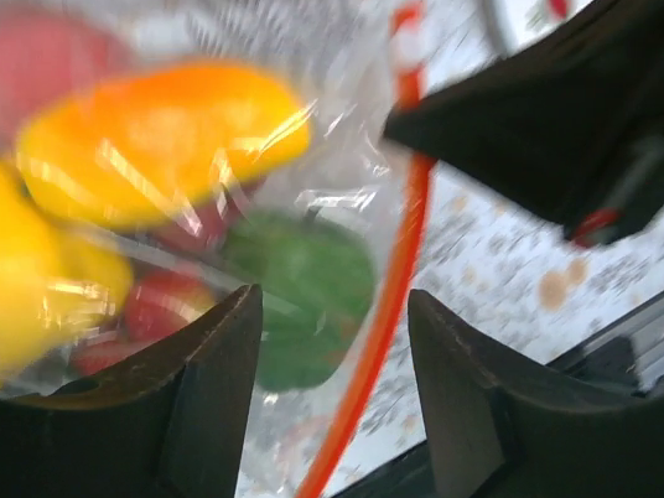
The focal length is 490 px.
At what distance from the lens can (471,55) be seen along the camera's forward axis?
0.41 metres

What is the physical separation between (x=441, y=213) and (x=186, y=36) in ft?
0.76

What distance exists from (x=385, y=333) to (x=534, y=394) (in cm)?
17.5

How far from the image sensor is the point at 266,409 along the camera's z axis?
0.34m

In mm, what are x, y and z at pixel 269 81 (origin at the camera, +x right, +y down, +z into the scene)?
(-28, -76, 220)

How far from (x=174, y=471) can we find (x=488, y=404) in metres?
0.05

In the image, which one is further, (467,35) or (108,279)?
(467,35)

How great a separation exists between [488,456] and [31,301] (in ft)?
0.66

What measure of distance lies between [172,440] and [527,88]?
155 mm

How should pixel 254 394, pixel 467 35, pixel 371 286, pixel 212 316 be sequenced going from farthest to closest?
pixel 467 35, pixel 254 394, pixel 371 286, pixel 212 316

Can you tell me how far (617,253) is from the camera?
507mm

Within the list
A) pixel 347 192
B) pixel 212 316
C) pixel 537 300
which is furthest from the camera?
pixel 537 300

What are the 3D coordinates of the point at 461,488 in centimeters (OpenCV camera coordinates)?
(2.4, 4.4, 9.0)

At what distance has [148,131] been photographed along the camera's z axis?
0.684 feet

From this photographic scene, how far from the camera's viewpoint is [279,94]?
218 mm

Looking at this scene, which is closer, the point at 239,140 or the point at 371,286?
the point at 239,140

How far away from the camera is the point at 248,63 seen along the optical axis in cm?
32.3

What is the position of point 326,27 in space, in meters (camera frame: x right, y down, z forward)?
(-0.004, -0.160, 0.348)

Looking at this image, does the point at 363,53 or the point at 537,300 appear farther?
the point at 537,300

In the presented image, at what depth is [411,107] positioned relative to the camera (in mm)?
196

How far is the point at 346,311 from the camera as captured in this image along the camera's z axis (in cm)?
25.0

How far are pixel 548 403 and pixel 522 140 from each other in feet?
0.45

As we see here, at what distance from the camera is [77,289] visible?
0.21m
